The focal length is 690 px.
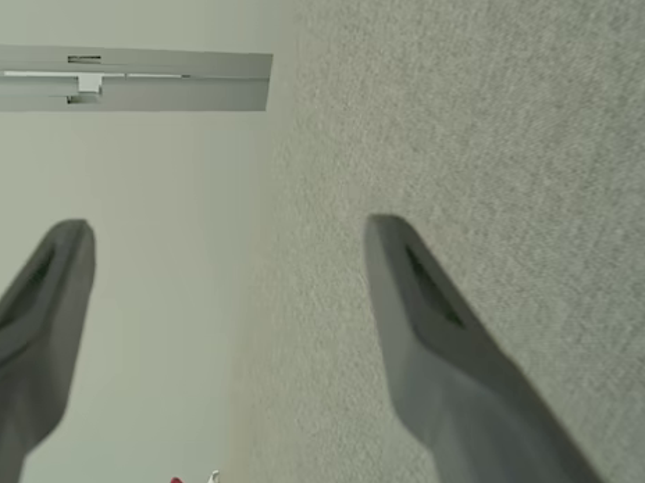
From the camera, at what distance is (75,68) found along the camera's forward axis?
27.69 inches

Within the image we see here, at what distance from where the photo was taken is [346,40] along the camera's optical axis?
0.285 m

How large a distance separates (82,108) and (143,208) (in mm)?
156

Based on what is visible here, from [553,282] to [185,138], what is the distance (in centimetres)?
66.4

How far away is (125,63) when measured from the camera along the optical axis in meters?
0.715

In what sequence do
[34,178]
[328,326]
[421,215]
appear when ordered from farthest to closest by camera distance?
[34,178]
[328,326]
[421,215]

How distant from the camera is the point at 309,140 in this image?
1.107 ft

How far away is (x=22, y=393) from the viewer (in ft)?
0.256

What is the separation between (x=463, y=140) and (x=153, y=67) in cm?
58.8

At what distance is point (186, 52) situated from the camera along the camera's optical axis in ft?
2.387

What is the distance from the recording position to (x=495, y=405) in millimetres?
79

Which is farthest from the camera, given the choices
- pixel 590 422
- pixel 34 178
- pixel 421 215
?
pixel 34 178

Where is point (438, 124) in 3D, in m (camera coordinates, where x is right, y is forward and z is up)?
(0.036, 0.220, 0.037)

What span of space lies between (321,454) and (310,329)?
5.8 centimetres

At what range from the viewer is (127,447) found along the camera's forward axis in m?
1.097

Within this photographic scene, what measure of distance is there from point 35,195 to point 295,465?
0.545 metres

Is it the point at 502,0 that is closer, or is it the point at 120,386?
the point at 502,0

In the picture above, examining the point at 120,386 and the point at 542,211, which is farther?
the point at 120,386

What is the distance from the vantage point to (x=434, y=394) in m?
0.087

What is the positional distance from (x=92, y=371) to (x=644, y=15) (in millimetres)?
946

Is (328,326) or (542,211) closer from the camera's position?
(542,211)

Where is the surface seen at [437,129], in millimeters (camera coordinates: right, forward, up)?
(35, 221, 35)

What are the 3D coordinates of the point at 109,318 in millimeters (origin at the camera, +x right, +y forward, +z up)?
(-292, 924, -108)
